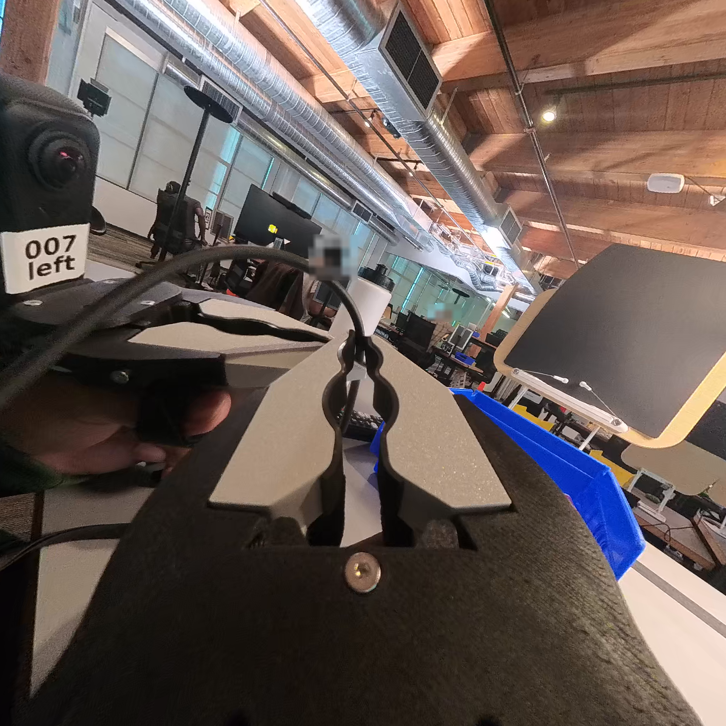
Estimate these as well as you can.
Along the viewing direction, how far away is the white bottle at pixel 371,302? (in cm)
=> 50
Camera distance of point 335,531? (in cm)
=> 23
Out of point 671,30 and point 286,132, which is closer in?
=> point 671,30
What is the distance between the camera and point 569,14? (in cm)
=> 219
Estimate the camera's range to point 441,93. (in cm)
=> 328
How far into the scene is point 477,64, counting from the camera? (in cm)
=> 262
